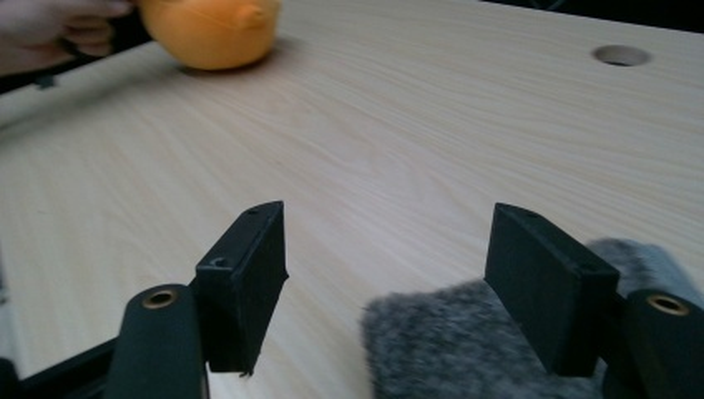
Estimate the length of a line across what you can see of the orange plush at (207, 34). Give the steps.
Physical size ≈ 13.8 cm
Endpoints: (150, 34), (274, 34)
Size in pixels = 274 - 150 = 124 px
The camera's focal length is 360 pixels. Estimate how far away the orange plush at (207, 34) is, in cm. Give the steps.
Distance from the camera = focal length × physical size / size in pixels = 360 × 13.8 / 124 = 40.1 cm
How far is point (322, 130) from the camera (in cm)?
31.9
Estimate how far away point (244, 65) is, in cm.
44.4
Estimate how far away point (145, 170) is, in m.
0.308
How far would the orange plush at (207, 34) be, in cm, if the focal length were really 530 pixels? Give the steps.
Distance from the camera = focal length × physical size / size in pixels = 530 × 13.8 / 124 = 59.0 cm
